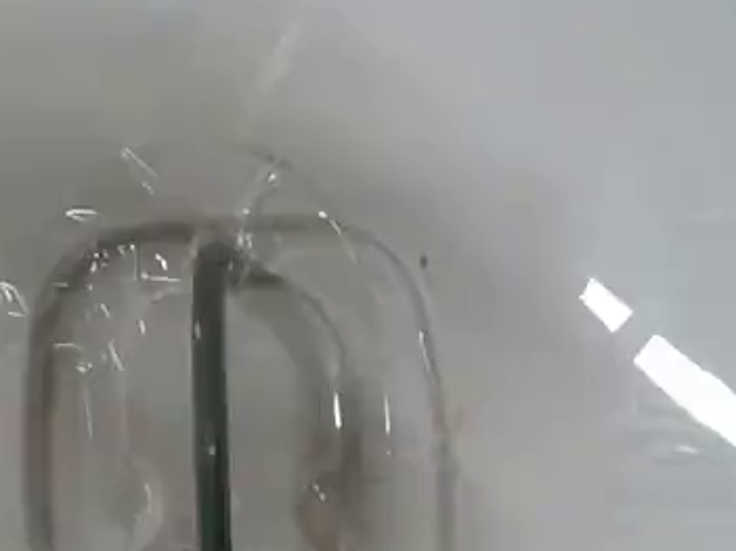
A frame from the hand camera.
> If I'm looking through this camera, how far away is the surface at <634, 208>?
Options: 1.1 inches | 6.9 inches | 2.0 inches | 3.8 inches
6.9 inches
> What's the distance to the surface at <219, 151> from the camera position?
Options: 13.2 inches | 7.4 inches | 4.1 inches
7.4 inches
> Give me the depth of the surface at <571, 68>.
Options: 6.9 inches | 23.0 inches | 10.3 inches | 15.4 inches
6.9 inches
